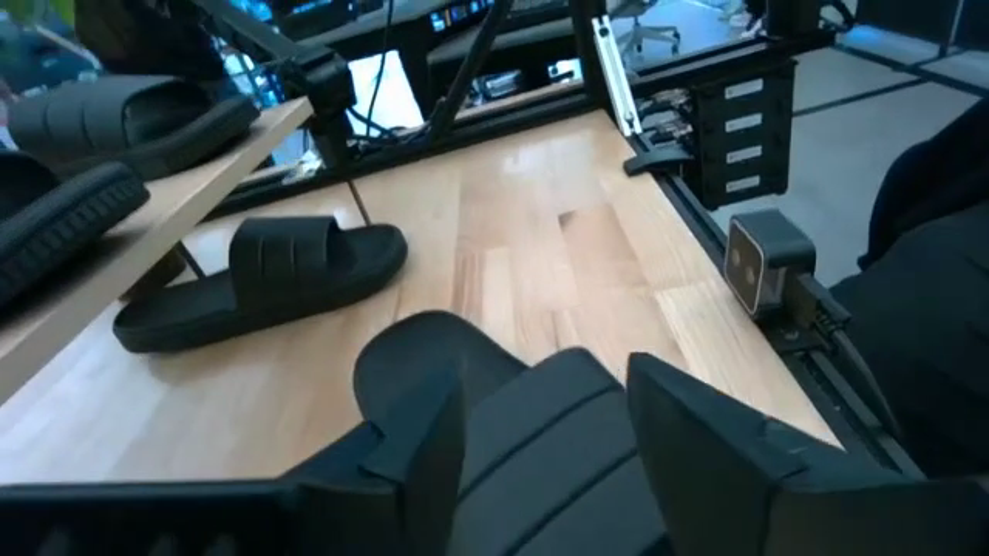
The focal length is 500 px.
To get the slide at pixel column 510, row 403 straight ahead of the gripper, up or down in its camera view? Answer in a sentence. Pointing the TCP at the slide at pixel column 510, row 403 means moving it in the image down.
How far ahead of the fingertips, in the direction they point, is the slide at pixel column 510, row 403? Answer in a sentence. The approach-axis offset between the TCP and the slide at pixel column 510, row 403 is 80 mm.
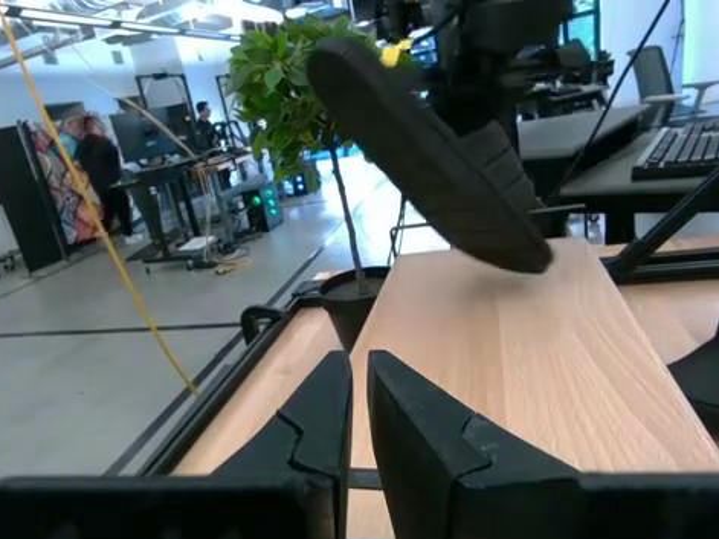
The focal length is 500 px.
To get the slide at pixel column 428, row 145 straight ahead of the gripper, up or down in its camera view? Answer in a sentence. Pointing the TCP at the slide at pixel column 428, row 145 means moving it in the image up.
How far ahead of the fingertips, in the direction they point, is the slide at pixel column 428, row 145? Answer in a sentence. The approach-axis offset between the TCP and the slide at pixel column 428, row 145 is 285 mm.
